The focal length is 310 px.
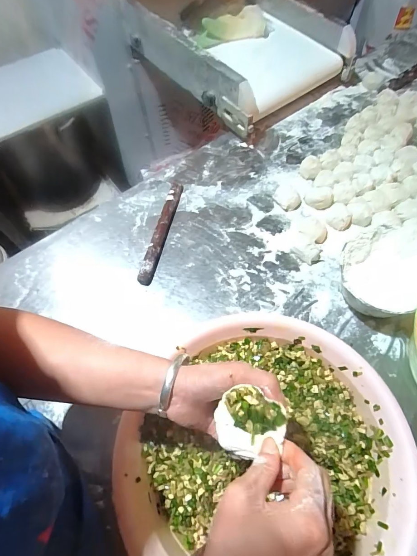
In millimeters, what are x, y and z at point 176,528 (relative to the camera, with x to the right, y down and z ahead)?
(-40, 310, 365)

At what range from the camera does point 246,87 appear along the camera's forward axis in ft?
2.331

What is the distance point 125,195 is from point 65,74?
0.736 metres

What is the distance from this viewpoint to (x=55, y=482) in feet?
0.732

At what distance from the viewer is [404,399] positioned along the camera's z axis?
19.00 inches

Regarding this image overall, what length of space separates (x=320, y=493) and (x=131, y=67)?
1.184 metres

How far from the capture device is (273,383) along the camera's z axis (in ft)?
0.903

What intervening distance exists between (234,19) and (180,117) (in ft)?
1.463

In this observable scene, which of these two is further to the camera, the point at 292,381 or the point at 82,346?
the point at 292,381

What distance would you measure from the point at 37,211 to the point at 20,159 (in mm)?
201

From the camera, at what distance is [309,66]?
855mm

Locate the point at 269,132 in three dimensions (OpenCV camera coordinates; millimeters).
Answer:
(156, -365, 810)

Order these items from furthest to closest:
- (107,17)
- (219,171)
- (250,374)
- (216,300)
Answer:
(107,17)
(219,171)
(216,300)
(250,374)

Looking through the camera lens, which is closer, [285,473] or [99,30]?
[285,473]

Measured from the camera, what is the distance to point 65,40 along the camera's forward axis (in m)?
1.050

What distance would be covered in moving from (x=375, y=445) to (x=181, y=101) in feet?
4.040

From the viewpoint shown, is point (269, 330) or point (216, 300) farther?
point (216, 300)

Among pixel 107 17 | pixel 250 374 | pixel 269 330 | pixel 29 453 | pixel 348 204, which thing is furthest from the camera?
pixel 107 17

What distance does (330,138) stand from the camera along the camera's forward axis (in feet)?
2.561

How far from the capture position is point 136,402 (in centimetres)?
28.8

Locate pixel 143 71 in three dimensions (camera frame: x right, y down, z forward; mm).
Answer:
(-204, -641, 1018)

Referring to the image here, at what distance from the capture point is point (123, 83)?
1.076m

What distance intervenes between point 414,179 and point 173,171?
0.530m
